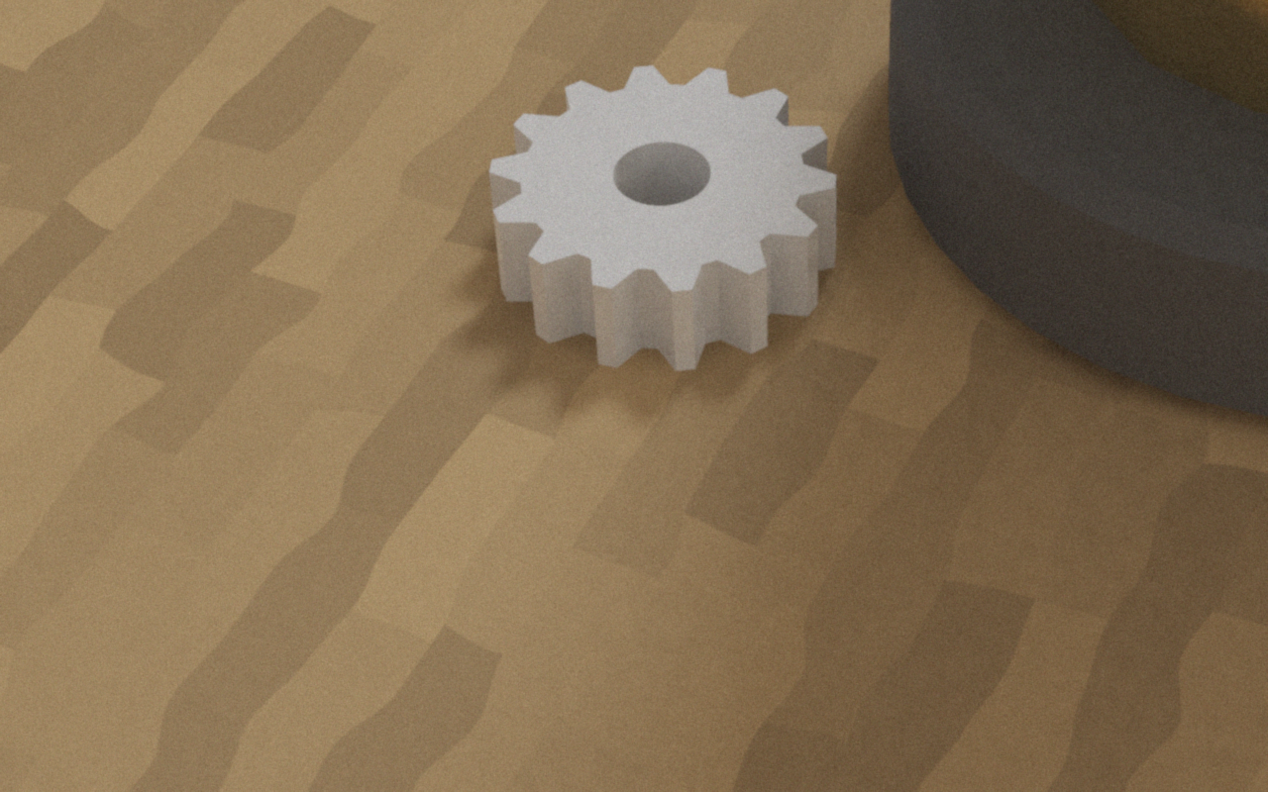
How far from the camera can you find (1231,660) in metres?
0.369

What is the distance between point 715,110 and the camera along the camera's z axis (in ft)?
1.411

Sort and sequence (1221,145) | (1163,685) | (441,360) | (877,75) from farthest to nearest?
(877,75) > (441,360) > (1221,145) > (1163,685)

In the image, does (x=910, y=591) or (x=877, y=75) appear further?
(x=877, y=75)

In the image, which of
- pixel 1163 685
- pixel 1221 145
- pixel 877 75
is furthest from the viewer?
pixel 877 75

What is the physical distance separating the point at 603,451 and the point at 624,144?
53mm

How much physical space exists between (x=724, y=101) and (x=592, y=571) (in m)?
0.087

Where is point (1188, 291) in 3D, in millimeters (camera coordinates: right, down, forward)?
(77, -15, 385)

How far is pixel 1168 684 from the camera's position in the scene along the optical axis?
0.366m

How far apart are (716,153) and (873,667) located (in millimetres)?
92

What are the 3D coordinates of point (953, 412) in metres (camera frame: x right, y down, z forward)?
(0.047, 0.002, 0.404)

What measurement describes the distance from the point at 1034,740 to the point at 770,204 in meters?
0.096

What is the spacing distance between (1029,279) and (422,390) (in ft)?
0.300

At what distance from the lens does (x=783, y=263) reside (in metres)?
0.413

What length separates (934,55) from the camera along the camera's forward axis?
16.13 inches

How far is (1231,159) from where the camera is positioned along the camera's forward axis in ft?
1.272

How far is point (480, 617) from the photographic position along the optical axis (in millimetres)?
380

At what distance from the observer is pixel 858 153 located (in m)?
0.446

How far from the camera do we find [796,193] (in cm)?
41.5

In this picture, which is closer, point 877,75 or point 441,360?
point 441,360

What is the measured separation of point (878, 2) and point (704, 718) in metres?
0.158

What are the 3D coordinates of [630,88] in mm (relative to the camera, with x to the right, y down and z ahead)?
(-1, -49, 435)

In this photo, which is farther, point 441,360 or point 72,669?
point 441,360
